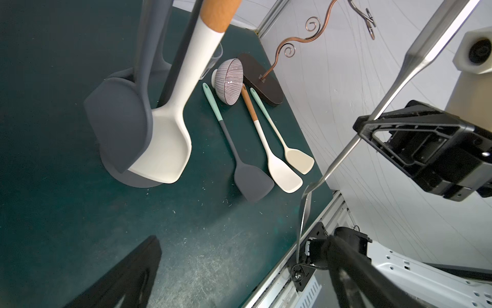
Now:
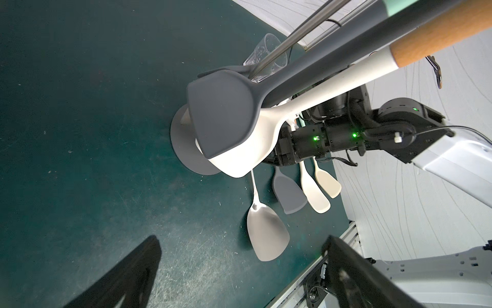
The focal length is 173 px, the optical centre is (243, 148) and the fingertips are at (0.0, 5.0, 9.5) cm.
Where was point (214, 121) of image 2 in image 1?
[113, 133]
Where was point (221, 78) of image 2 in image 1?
[107, 87]
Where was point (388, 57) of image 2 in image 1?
[202, 25]
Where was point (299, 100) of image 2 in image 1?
[175, 91]
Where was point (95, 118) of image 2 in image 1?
[2, 162]
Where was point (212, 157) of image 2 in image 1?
[125, 170]
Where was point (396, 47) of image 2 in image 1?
[202, 13]
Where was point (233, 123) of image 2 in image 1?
[130, 130]
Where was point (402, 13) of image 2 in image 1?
out of view
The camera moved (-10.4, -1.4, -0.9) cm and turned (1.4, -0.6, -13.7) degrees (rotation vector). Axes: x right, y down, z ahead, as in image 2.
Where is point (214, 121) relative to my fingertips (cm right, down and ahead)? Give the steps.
In image 1: (113, 133)
Lens distortion: small
Without the rotation = (113, 133) rotated by (-1.4, 0.6, 13.7) degrees = (123, 108)
Parallax in x = 123 − 214 = -91 px
Pixels from centre = 123 − 243 = -120 px
Depth = (focal length × move right − pixels from centre × move ahead) ÷ parallax = (173 × (-10.4) − (-120) × (-0.9)) ÷ (-91) = (-1799.2 − 108) ÷ (-91) = -1907.2 ÷ (-91) = 21.0 cm
Right of the camera = (x − centre x) × depth ÷ focal length = (214 − 243) × 21.0 ÷ 173 = -3.5 cm
Down from the camera = (y − centre y) × depth ÷ focal length = (121 − 148) × 21.0 ÷ 173 = -3.3 cm
Offset = (right, down, depth) − fingertips = (-3.5, -3.3, 21.0) − (0.0, 5.0, 9.5) = (-3.5, -8.3, 11.5) cm
Would closing now pinch that exact spot? no
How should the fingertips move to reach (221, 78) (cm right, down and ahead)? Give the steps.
In image 1: (107, 87)
Lens distortion: small
Without the rotation = (107, 87) rotated by (-1.4, 0.6, 13.7) degrees = (129, 63)
Parallax in x = 129 − 221 = -92 px
Pixels from centre = 129 − 243 = -114 px
Depth = (focal length × move right − pixels from centre × move ahead) ÷ parallax = (173 × (-10.4) − (-114) × (-0.9)) ÷ (-92) = (-1799.2 − 102.6) ÷ (-92) = -1901.8 ÷ (-92) = 20.7 cm
Right of the camera ≈ -2.6 cm
Down from the camera ≈ -7.9 cm
Offset = (right, down, depth) − fingertips = (-2.6, -7.9, 20.7) − (0.0, 5.0, 9.5) = (-2.6, -12.9, 11.2) cm
Would closing now pinch that exact spot? no
